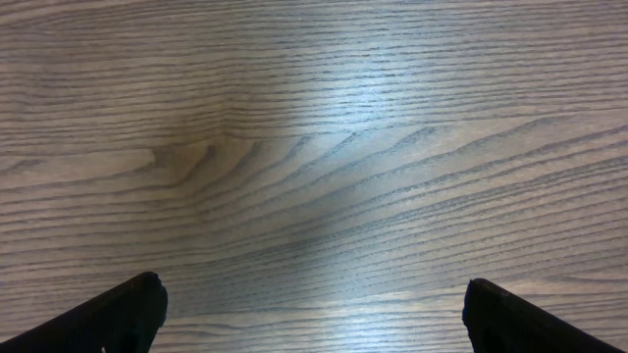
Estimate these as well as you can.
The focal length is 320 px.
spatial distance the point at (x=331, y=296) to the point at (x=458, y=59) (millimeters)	186
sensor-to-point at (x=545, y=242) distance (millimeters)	234
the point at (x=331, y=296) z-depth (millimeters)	232
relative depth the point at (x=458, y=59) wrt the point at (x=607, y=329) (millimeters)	-42
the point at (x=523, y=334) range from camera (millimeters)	70
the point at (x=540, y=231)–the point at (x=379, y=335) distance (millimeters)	142
